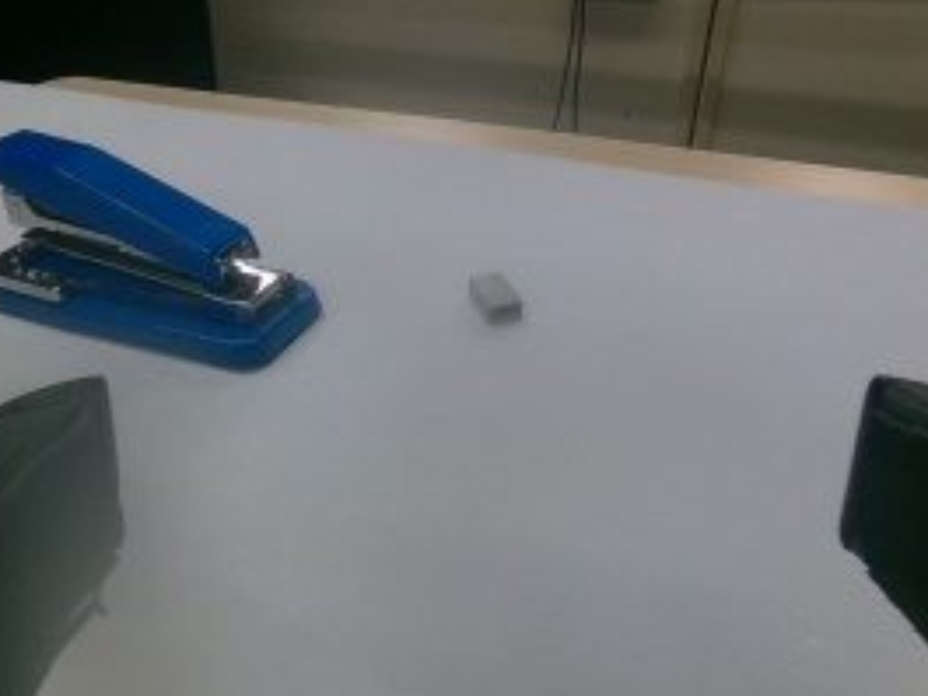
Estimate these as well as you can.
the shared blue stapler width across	58 millimeters.
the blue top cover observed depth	268 millimeters.
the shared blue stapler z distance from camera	278 millimeters.
